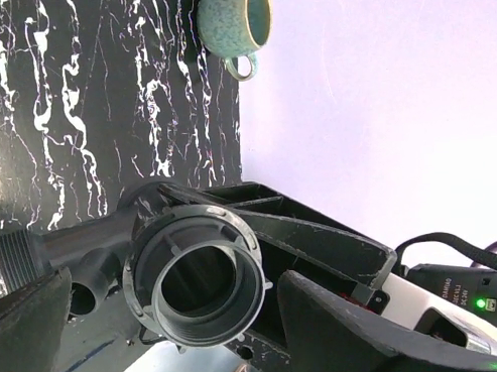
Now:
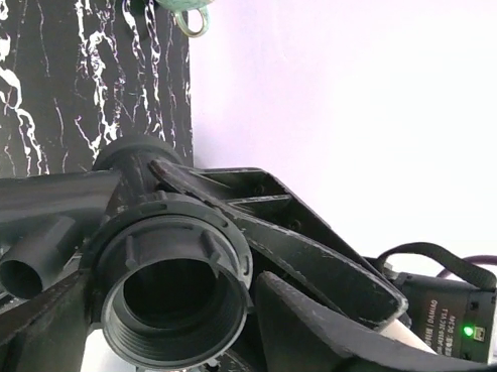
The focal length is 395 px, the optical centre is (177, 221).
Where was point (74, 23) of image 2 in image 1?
[133, 74]
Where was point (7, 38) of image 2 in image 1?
[77, 90]
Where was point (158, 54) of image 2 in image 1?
[209, 97]
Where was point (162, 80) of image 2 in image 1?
[213, 120]
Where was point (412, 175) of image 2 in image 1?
[470, 211]
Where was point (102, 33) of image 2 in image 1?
[158, 81]
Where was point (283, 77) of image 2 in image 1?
[331, 114]
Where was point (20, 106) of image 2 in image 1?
[85, 147]
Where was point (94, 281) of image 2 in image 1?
moved
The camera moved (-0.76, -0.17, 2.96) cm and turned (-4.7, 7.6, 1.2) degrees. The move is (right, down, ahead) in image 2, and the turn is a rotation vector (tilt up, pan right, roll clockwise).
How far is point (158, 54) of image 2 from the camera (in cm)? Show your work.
Same point in image 1: (209, 97)
Lens distortion: small
Corrected for the turn = (209, 97) rotated by (4.7, -7.6, -1.2) degrees = (154, 60)
Shift in y = 60 − 54 = 6 px, too small to triangulate
Depth ≈ 59.4 cm
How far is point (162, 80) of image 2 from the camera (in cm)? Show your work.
Same point in image 1: (213, 120)
Lens distortion: small
Corrected for the turn = (213, 120) rotated by (4.7, -7.6, -1.2) degrees = (158, 85)
Shift in y = 85 − 80 = 5 px, too small to triangulate
Depth ≈ 61.7 cm
